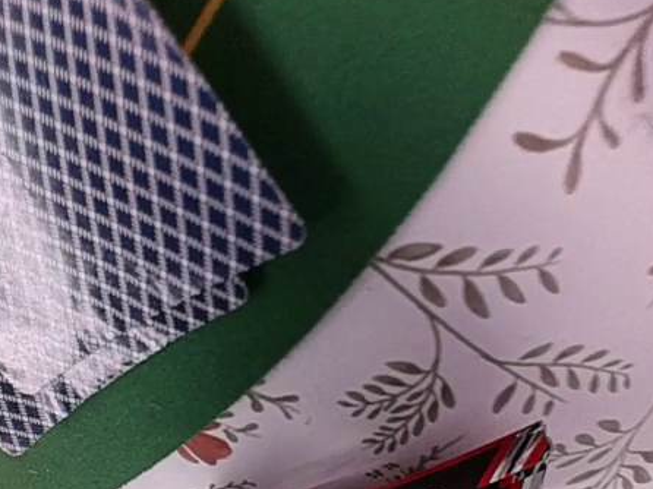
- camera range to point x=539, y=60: 6.0 centimeters.
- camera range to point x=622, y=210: 6.8 centimeters.
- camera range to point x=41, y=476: 9.1 centimeters.
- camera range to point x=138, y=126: 5.6 centimeters.
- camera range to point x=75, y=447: 8.6 centimeters.
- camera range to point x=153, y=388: 7.9 centimeters.
